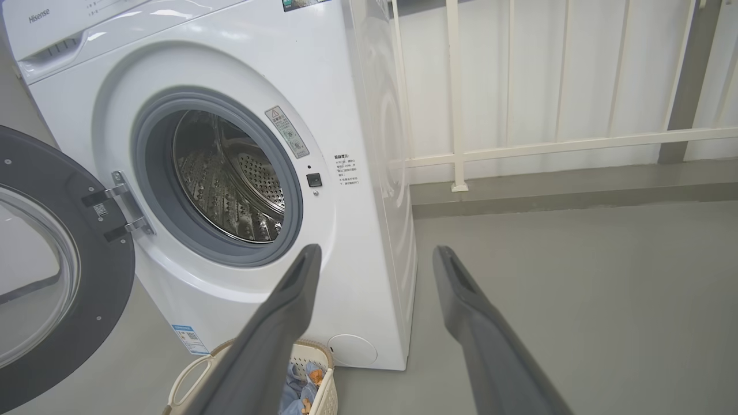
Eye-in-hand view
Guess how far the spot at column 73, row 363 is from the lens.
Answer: 20 in
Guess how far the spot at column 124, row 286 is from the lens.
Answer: 22 in
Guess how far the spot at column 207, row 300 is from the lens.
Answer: 25 in
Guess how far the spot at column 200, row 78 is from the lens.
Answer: 16 in
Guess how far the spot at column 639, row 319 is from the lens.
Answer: 25 in
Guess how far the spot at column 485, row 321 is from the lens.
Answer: 3 in
